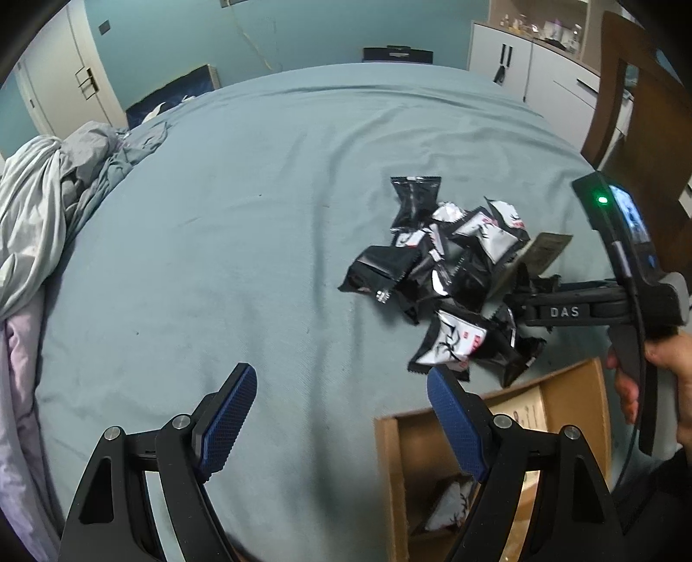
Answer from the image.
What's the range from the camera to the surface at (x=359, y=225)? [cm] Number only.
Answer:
28
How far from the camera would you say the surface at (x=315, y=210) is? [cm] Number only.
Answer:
29
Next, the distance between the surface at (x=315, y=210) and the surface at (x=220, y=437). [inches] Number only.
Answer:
10
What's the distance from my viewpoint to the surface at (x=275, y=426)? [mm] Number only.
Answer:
193
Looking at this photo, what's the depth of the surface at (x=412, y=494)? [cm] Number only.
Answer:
16
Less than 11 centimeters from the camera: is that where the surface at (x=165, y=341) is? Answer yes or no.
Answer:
No.
